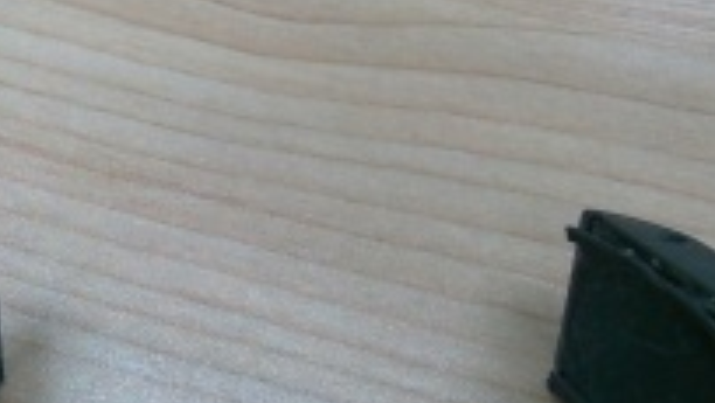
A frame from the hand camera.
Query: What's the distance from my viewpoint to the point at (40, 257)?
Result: approx. 4.3 inches
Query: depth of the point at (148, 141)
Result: approx. 4.6 inches
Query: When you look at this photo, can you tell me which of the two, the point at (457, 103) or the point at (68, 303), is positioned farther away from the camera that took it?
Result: the point at (457, 103)
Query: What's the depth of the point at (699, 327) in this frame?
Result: approx. 3.0 inches
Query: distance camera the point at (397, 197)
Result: approx. 4.7 inches
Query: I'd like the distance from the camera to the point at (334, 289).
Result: approx. 4.4 inches
